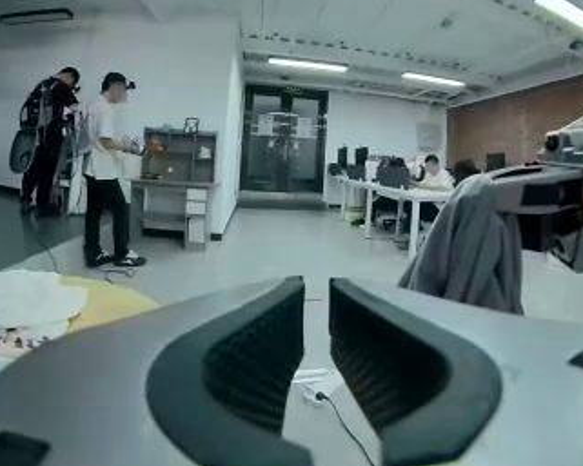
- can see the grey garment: yes
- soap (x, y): soap not found
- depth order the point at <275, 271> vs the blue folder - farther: not visible
